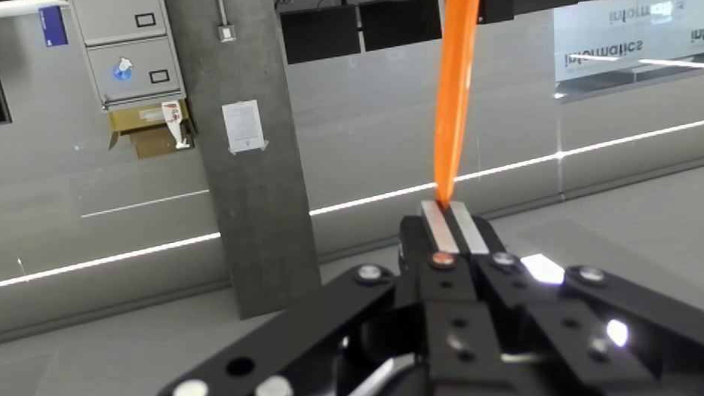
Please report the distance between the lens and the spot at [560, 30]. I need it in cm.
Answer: Close to 385.1 cm.
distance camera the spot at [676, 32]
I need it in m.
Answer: The depth is 4.061 m.
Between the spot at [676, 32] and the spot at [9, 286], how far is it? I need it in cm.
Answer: About 520.4 cm apart.
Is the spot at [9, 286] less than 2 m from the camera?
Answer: no
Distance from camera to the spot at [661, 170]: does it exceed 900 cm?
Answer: no
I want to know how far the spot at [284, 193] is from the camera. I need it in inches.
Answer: Depth: 125.9 in.
